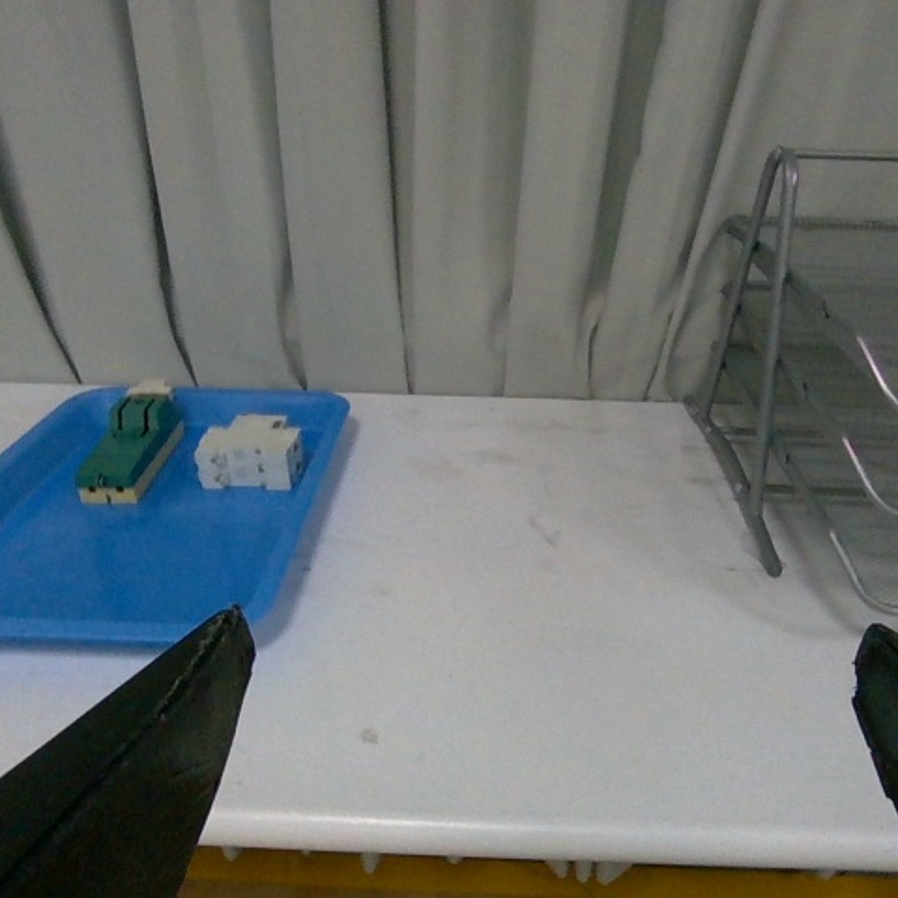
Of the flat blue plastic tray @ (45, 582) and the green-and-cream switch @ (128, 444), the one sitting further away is the green-and-cream switch.
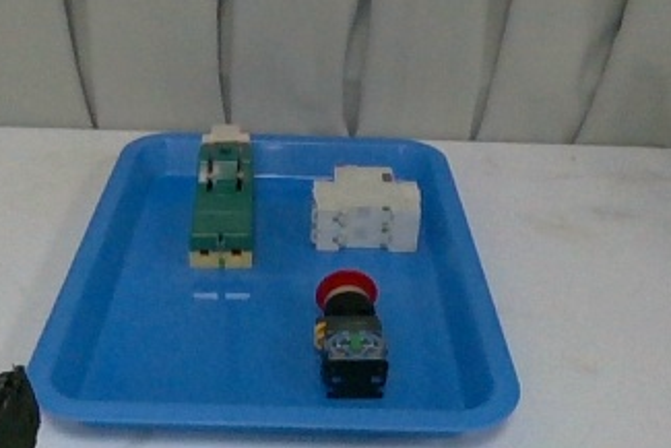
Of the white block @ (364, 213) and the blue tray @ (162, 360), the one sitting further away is the white block.
